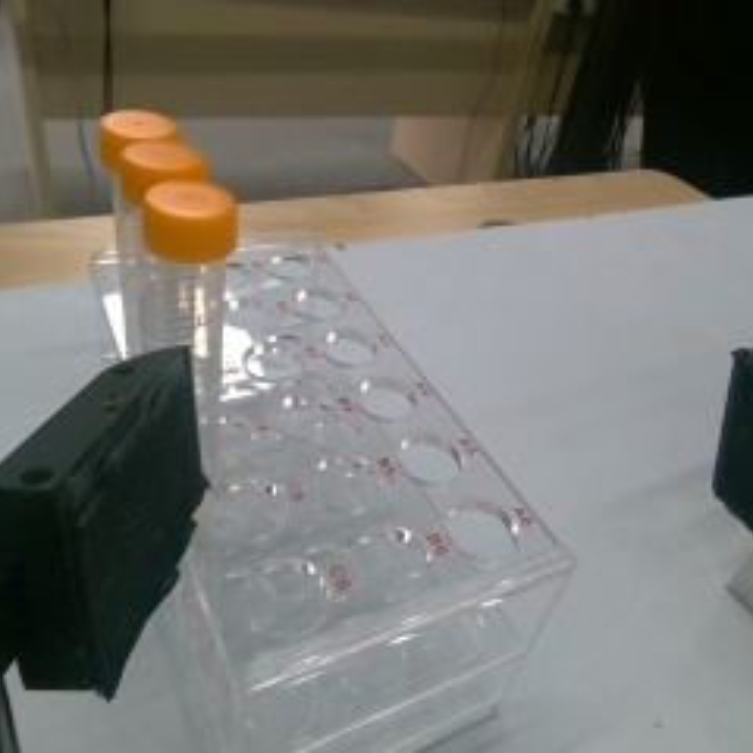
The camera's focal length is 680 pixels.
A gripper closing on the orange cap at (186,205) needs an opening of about 0.019 metres.
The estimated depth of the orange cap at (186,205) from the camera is 0.150 metres.
